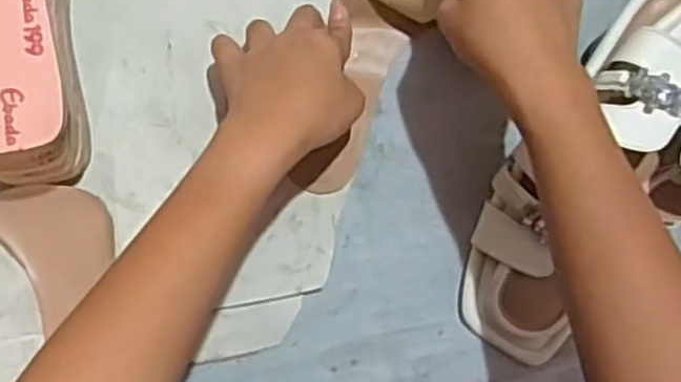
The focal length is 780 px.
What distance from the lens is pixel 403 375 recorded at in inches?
19.56

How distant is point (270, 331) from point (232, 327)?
0.078 ft

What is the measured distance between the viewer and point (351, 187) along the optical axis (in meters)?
0.501

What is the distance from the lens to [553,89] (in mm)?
373

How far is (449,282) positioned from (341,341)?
7.8 centimetres

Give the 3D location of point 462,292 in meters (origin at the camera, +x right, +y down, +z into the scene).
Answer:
(0.076, 0.064, 0.501)

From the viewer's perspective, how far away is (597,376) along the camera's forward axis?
36.6cm

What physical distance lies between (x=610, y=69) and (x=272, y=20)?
0.205 metres

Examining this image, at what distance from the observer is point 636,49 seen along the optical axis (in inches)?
17.88

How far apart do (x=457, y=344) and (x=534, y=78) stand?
0.642 ft

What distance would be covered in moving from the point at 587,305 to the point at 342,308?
6.76 inches

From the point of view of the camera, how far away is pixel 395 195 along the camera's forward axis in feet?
1.674

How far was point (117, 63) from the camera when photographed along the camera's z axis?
495mm

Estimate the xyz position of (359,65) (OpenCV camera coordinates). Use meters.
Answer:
(0.012, -0.081, 0.506)

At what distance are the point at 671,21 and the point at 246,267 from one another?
0.950ft

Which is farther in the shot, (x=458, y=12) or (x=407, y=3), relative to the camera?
(x=407, y=3)

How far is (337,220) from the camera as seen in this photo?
1.617 ft

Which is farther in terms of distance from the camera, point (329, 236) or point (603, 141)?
point (329, 236)

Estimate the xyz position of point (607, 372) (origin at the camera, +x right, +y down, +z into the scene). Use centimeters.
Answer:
(11.8, 8.1, 36.1)

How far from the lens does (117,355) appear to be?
0.323m

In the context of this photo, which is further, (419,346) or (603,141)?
(419,346)
